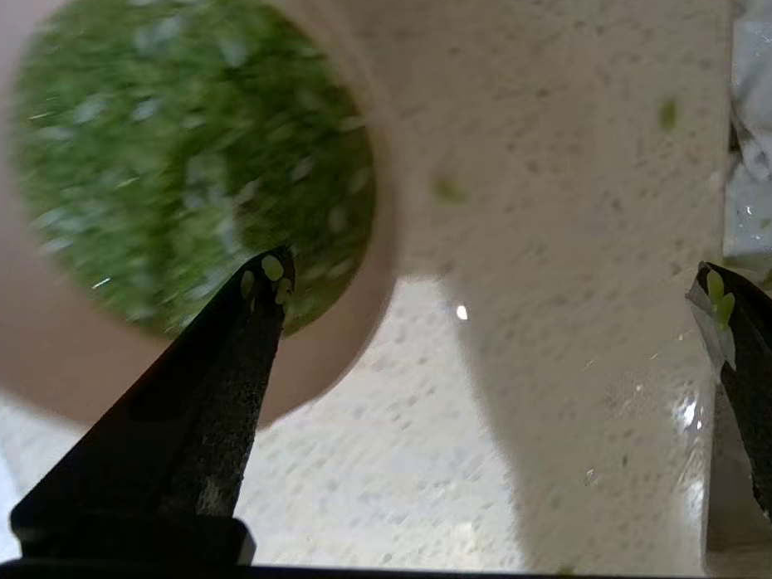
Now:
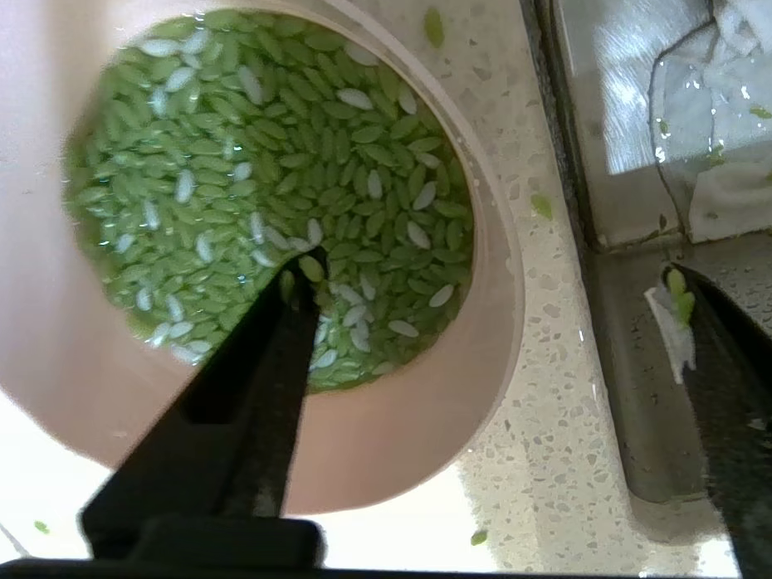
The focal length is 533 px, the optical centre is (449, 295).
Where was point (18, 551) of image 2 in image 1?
hidden
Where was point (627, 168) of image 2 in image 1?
hidden
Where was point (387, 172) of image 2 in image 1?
moved
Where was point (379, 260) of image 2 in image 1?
moved
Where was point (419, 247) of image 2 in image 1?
moved
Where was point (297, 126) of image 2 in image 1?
moved
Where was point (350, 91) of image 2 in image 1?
moved
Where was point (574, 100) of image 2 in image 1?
hidden
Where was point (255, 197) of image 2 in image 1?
moved
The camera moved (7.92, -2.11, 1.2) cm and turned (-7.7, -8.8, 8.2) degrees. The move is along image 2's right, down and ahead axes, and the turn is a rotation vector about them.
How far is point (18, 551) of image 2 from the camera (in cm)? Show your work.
Match in image 1: hidden, so can't triangulate
Estimated depth: about 23.0 cm
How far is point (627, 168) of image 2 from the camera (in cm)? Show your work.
Match in image 1: hidden, so can't triangulate
Estimated depth: about 34.7 cm
